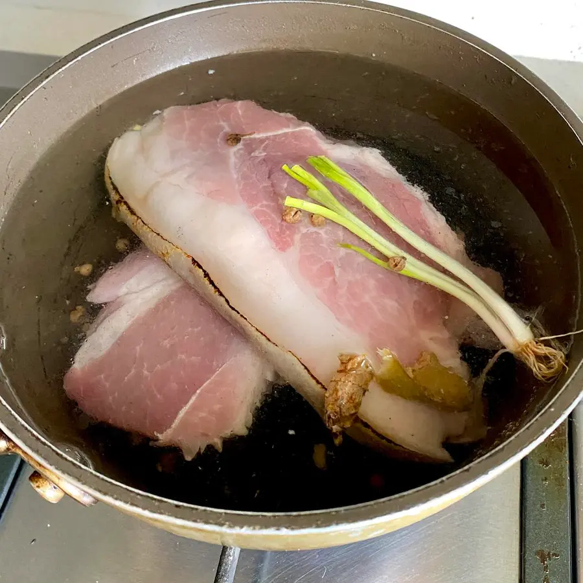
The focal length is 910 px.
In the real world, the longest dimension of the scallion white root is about 135mm.
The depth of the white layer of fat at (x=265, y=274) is 356mm.
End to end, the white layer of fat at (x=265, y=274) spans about 180mm.
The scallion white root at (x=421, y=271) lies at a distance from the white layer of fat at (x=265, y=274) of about 61mm.
